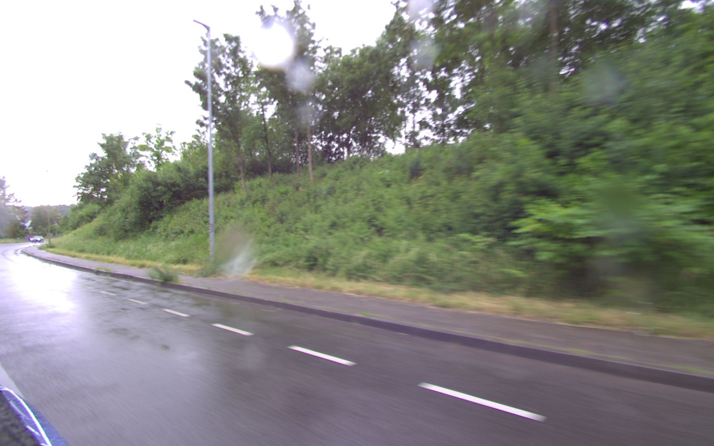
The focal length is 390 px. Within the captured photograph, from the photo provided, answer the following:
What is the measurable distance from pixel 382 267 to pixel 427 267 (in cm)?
135

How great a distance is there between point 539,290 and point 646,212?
2.08 metres

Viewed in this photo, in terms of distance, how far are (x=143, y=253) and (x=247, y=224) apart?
647cm

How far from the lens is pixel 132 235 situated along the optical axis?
24558mm

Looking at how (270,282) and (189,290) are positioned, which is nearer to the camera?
(189,290)

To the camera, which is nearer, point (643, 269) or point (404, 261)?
point (643, 269)

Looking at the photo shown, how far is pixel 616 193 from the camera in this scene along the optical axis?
21.9ft

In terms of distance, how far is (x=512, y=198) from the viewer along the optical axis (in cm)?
755

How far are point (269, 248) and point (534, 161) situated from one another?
8.83 meters

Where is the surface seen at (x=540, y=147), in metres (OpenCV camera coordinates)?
(3.54, -1.42, 7.69)

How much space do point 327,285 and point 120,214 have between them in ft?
77.2

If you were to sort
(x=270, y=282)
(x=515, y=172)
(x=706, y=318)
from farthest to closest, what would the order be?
1. (x=270, y=282)
2. (x=515, y=172)
3. (x=706, y=318)

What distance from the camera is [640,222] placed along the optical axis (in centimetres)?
578

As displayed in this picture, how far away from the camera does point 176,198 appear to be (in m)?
25.8

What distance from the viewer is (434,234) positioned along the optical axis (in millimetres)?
10608

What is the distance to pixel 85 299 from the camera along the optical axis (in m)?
9.23

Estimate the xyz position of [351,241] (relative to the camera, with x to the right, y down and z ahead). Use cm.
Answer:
(-16, 53, 1142)

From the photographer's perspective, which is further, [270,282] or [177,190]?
[177,190]

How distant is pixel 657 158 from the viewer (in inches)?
270

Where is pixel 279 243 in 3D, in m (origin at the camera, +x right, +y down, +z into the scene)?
(-2.67, 0.68, 13.42)

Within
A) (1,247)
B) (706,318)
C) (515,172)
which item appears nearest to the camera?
(706,318)

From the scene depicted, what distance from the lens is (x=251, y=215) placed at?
675 inches

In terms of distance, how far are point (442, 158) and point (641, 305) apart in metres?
8.87
